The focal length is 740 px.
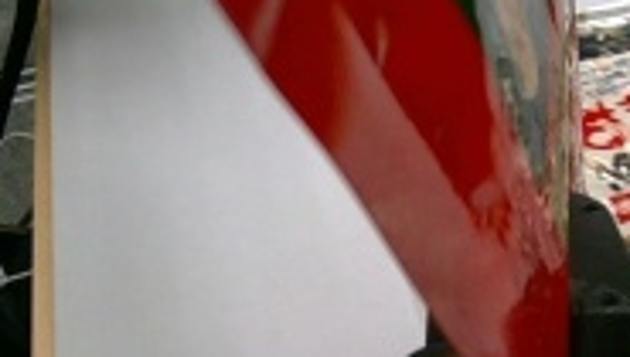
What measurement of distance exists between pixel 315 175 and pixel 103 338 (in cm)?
10.9

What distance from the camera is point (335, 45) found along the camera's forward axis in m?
0.049

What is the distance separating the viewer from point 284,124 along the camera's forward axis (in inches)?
14.48

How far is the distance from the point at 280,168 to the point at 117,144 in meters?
0.084

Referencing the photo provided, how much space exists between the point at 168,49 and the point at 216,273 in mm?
148

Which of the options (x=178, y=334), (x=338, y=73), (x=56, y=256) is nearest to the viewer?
(x=338, y=73)

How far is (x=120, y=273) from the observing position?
1.091ft

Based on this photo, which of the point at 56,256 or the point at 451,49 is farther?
the point at 56,256

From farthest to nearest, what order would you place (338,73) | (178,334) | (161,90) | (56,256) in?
(161,90) > (56,256) > (178,334) > (338,73)

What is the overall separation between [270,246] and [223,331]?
41 mm

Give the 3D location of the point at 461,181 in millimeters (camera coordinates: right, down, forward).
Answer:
(12, 0, 59)

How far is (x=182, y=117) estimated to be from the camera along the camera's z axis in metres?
0.383

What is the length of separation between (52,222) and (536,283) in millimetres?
321

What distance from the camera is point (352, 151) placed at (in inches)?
1.97

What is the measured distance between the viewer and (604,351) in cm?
7.3

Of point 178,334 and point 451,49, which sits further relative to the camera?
point 178,334

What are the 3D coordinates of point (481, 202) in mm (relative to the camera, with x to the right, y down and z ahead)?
(14, 2, 62)

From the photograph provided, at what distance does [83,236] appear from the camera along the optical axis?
350 millimetres

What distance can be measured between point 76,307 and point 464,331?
0.954ft

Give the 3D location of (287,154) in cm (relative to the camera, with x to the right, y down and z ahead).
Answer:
(-1.1, -1.1, 35.5)

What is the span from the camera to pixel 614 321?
7.2cm

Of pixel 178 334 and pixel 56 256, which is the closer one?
pixel 178 334

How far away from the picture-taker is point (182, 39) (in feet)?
1.380
